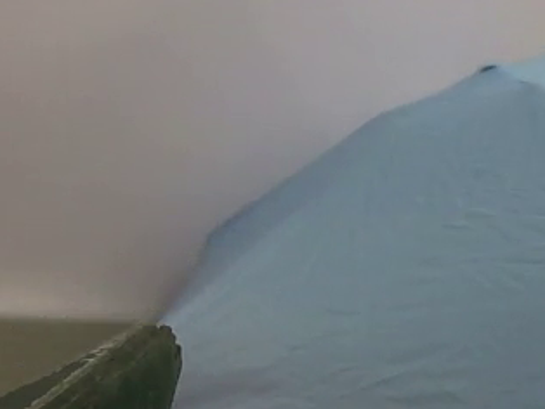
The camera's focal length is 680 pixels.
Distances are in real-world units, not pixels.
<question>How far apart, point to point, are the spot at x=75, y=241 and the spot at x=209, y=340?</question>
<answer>Around 0.389 m.</answer>
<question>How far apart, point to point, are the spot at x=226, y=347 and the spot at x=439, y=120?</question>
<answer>Around 0.210 m.</answer>
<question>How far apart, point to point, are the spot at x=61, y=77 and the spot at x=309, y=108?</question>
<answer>Around 0.282 m.</answer>
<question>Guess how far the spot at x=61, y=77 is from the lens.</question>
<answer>Around 0.689 m.</answer>
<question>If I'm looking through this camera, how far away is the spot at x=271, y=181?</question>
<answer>Around 0.844 m.</answer>
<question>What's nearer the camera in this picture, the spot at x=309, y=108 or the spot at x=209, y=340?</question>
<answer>The spot at x=209, y=340.</answer>
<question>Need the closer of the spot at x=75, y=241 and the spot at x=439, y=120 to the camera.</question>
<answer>The spot at x=439, y=120.</answer>
